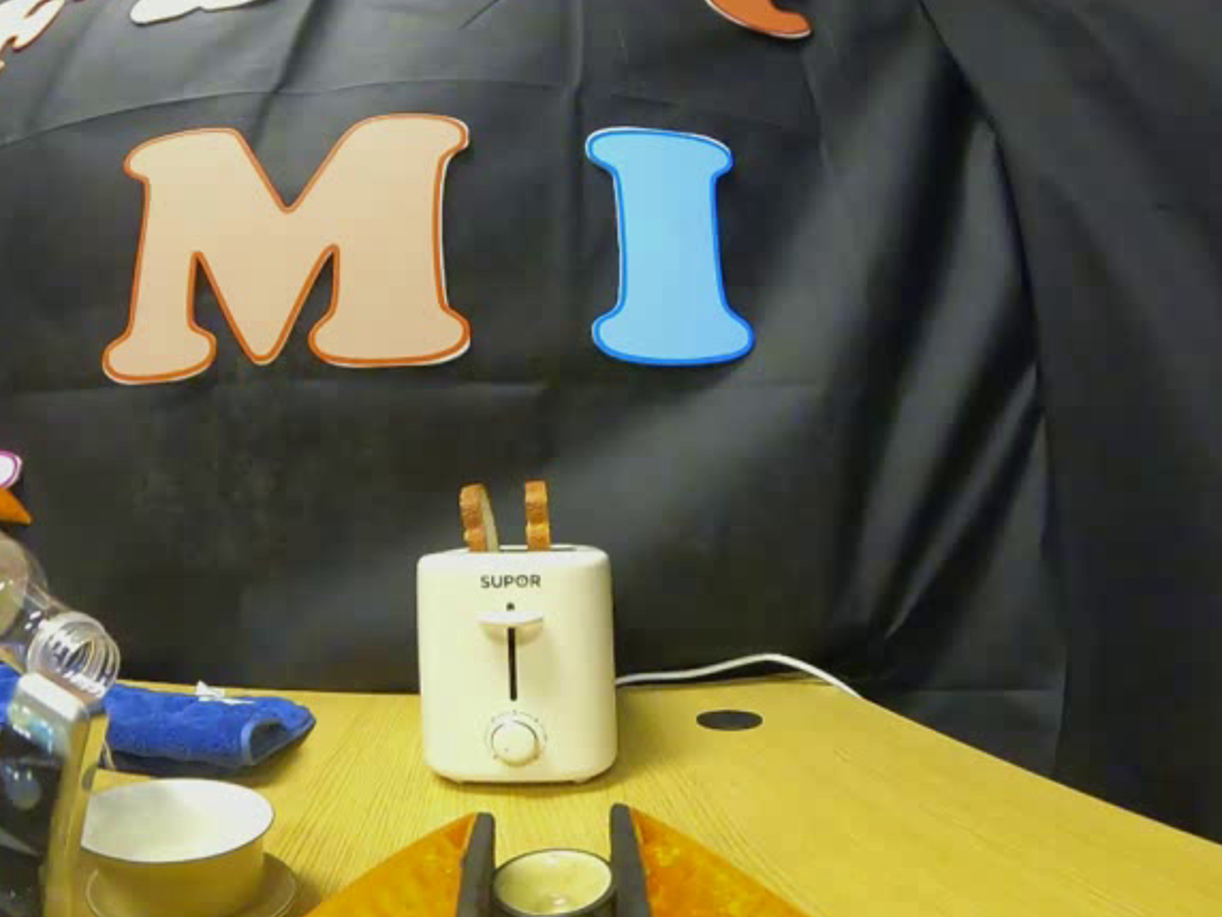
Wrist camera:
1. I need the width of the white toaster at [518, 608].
About 135 millimeters
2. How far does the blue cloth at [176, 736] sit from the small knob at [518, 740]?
About 250 millimeters
